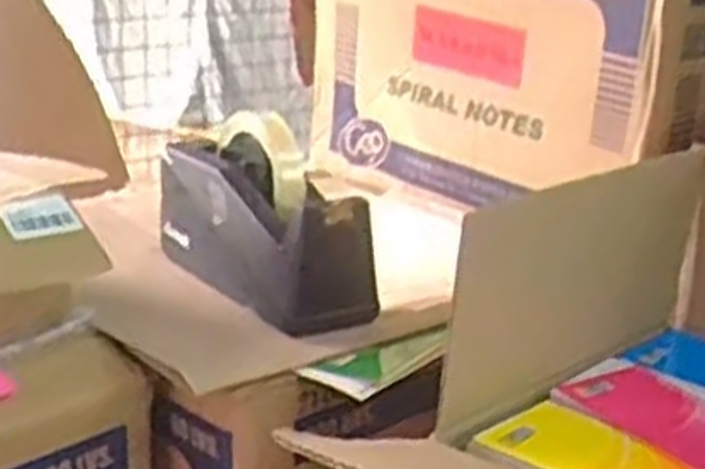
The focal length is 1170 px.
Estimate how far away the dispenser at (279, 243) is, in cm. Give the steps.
Opposite edges: (175, 140), (368, 323)
Physical size ≈ 19.5 cm
Apparent size = √((368 − 175)² + (323 − 140)²) = 266 px
Depth = focal length × physical size / apparent size = 1170 × 19.5 / 266 = 85.8 cm
